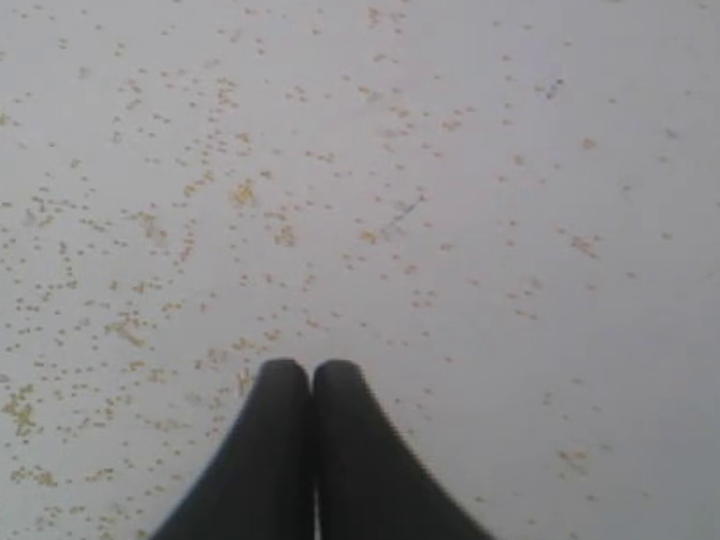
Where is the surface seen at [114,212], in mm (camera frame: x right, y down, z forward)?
(-89, -21, 305)

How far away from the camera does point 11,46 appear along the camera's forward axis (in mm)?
308

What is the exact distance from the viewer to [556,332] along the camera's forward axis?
0.29m

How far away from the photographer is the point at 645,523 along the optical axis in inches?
11.44

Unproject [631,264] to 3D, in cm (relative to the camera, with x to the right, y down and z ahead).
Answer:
(8.8, -0.2, 29.1)

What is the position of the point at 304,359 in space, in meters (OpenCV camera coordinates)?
(-0.019, 0.031, 0.301)

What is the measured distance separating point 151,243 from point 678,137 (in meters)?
0.18

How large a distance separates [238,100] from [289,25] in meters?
0.03

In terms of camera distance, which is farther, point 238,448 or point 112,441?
point 112,441

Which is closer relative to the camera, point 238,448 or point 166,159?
point 238,448

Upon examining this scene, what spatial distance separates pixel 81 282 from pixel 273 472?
235 millimetres

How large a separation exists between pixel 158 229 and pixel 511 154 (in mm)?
126

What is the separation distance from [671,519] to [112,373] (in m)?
0.19

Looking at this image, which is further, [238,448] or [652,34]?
[652,34]

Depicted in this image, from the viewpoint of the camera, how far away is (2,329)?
30.8 centimetres

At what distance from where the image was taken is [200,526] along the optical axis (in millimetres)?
79

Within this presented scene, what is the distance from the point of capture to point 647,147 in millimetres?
290

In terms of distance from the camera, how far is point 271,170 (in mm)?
301

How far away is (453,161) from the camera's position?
0.29 meters

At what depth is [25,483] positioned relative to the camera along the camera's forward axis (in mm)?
310
